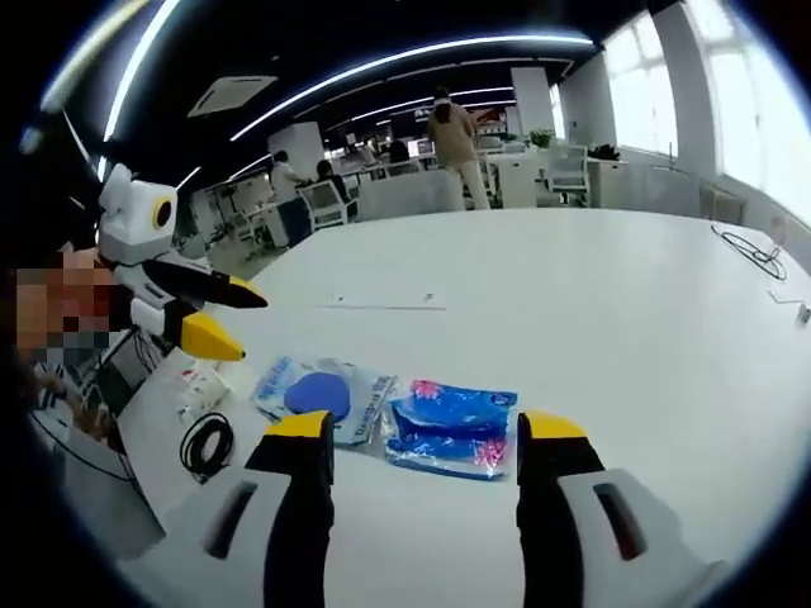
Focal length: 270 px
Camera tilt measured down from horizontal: 32°
